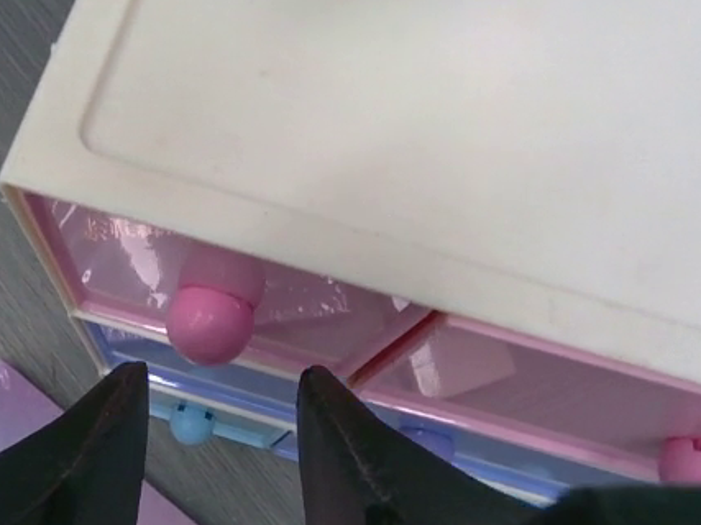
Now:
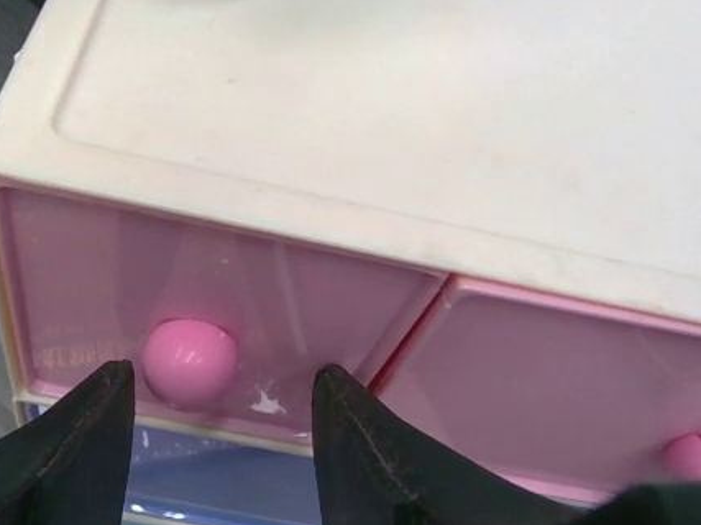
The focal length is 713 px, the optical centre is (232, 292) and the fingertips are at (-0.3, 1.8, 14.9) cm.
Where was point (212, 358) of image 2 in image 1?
[228, 322]
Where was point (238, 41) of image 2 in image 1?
[275, 19]
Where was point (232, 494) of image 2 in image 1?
[271, 388]
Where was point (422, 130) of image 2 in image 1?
[448, 129]
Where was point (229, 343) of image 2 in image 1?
[243, 311]
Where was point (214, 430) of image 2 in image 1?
[240, 362]
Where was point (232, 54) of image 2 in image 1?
[267, 37]
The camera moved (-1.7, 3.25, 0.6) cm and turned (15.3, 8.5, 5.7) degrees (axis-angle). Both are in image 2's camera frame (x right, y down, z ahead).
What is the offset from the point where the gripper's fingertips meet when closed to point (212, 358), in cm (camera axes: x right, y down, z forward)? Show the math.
Same point in image 1: (228, 322)
Lens distortion: small
Without the rotation = (228, 322) rotated by (-15.3, -8.5, -5.7) degrees = (131, 527)
Shift in y = 527 - 358 = 169 px
Pixels from centre = 527 - 292 = 235 px
Depth = (focal length × move down - pixels from centre × move ahead) / shift = (713 × 3.25 - 235 × 0.6) / 169 = (2317.25 - 141) / 169 = 2176.25 / 169 = 12.9 cm
Right of the camera = (x - centre x) × depth / focal length = (212 - 232) × 12.9 / 713 = -0.4 cm
Down from the camera = (y - centre y) × depth / focal length = (358 - 292) × 12.9 / 713 = 1.2 cm
Offset = (right, down, depth) - fingertips = (-0.4, 1.2, 12.9) - (-0.3, 1.8, 14.9) = (-0.1, -0.6, -2.0) cm
Between the fingers? no
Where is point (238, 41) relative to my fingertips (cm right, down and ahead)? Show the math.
Same point in image 1: (275, 19)
Lens distortion: small
Without the rotation = (275, 19) rotated by (-15.3, -8.5, -5.7) degrees = (153, 223)
Shift in y = 223 - 41 = 182 px
Pixels from centre = 223 - 292 = -69 px
Depth = (focal length × move down - pixels from centre × move ahead) / shift = (713 × 3.25 - (-69) × 0.6) / 182 = (2317.25 - (-41.4)) / 182 = 2358.65 / 182 = 13.0 cm
Right of the camera = (x - centre x) × depth / focal length = (238 - 232) × 13.0 / 713 = 0.1 cm
Down from the camera = (y - centre y) × depth / focal length = (41 - 292) × 13.0 / 713 = -4.6 cm
Offset = (right, down, depth) - fingertips = (0.1, -4.6, 13.0) - (-0.3, 1.8, 14.9) = (0.4, -6.4, -1.9) cm
Between the fingers? no
